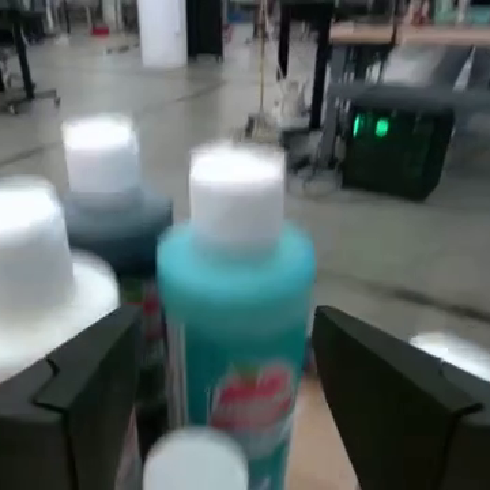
- what's the forward distance to the teal bottle at column 236, row 327 from the fingertips along the approach axis
Answer in a sentence.
- The teal bottle at column 236, row 327 lies ahead of the gripper tips, along the gripper axis, by 0.4 inches.
